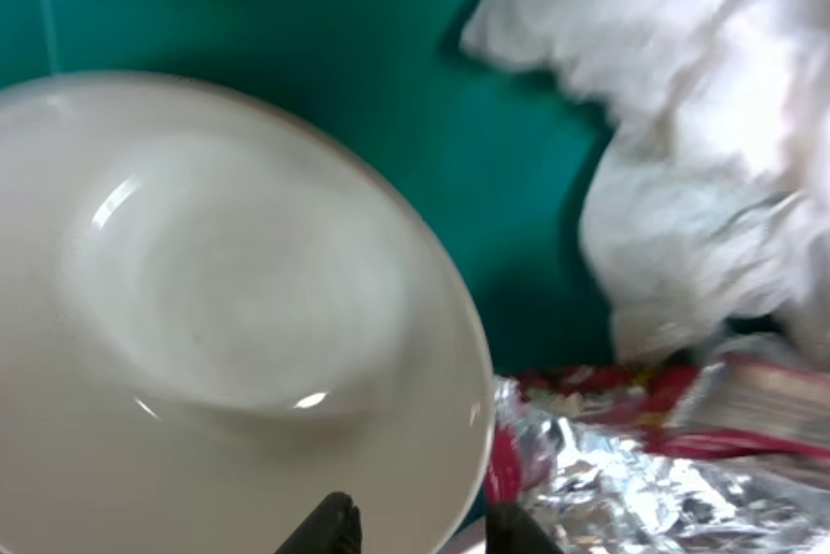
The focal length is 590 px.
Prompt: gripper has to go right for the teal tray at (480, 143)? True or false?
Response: True.

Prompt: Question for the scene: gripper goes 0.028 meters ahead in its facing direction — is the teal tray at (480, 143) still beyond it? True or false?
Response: True.

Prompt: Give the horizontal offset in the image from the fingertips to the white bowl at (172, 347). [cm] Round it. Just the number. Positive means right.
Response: -6

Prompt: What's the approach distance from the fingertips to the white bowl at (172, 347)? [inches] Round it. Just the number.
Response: 2

